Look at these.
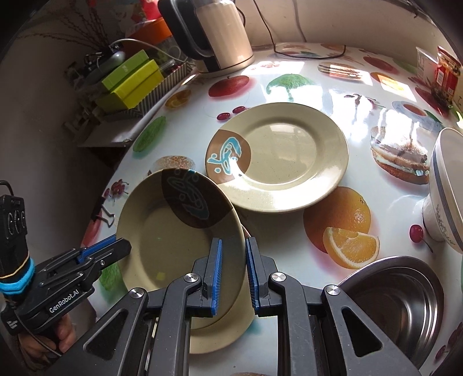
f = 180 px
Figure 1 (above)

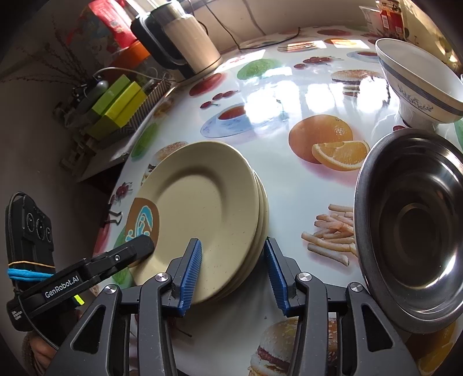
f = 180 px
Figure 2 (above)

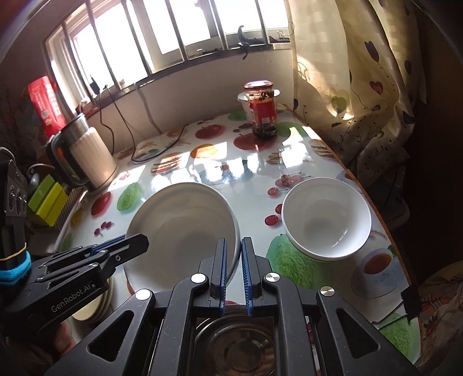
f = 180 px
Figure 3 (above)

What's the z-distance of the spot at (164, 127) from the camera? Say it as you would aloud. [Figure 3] sixty-two centimetres
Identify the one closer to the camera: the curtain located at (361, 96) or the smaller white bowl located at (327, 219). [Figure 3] the smaller white bowl
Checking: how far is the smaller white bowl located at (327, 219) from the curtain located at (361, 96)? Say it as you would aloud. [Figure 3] forty-four centimetres
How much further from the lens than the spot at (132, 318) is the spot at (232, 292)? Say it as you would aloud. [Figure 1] six centimetres
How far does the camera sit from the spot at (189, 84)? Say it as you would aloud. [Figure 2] thirty-eight centimetres
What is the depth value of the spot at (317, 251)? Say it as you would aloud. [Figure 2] eleven centimetres
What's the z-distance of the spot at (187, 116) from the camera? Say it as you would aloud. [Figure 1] twenty-eight centimetres
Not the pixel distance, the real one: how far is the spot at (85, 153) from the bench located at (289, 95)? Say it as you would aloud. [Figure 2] ninety centimetres
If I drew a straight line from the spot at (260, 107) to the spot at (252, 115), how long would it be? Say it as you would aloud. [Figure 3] four centimetres
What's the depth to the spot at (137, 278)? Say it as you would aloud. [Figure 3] thirteen centimetres
